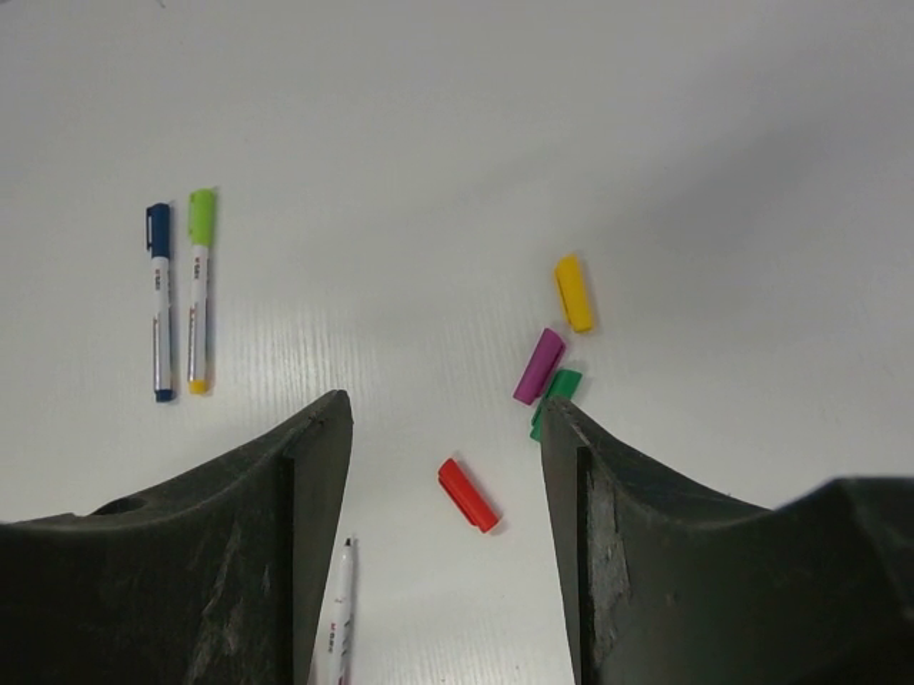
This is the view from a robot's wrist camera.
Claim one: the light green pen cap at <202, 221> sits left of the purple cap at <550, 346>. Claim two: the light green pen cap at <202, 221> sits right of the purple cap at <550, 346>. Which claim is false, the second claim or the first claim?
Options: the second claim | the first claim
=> the second claim
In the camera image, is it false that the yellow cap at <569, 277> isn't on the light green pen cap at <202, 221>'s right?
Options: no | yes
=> yes
